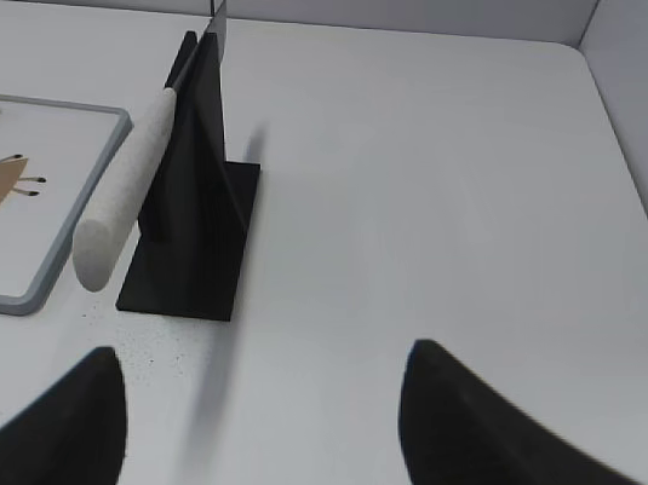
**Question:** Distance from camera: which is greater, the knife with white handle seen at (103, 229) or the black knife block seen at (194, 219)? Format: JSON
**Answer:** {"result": "black knife block"}

